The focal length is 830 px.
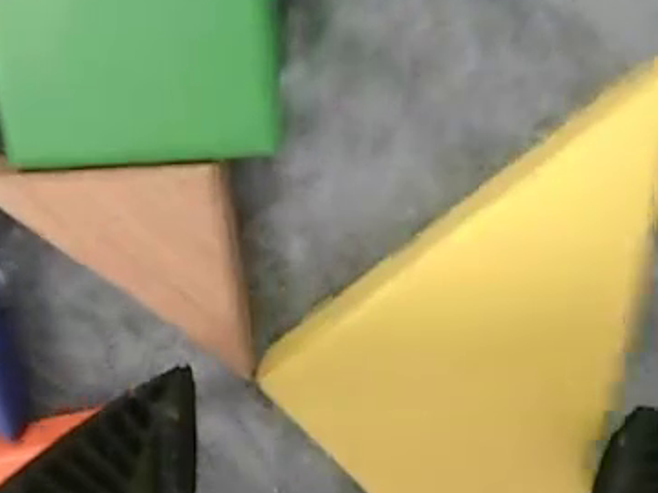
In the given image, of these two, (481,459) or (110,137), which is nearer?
(110,137)

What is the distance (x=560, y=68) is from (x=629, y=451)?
5.1 centimetres

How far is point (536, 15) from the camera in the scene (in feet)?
0.359

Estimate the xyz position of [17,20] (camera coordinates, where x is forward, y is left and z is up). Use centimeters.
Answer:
(9.8, 3.8, 2.8)

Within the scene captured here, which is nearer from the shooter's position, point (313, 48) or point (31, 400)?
point (313, 48)

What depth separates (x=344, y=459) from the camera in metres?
0.136

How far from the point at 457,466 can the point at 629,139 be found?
0.191 ft

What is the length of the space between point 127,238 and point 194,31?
0.103 ft

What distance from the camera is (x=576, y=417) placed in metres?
0.135

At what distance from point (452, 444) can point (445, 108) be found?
5.5 cm

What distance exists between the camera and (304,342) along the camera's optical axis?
5.00 inches

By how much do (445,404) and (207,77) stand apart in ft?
0.209

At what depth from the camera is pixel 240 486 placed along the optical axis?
0.477 ft

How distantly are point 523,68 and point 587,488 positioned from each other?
71mm

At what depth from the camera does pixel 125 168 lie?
0.360 ft

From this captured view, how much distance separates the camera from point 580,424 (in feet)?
0.445

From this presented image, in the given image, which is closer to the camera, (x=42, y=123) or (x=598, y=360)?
(x=42, y=123)

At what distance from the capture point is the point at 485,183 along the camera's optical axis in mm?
121

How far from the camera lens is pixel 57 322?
12.7 cm

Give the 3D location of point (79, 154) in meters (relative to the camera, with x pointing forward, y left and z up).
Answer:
(0.107, 0.033, 0.012)

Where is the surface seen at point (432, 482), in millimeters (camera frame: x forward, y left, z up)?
(140, -17, -39)
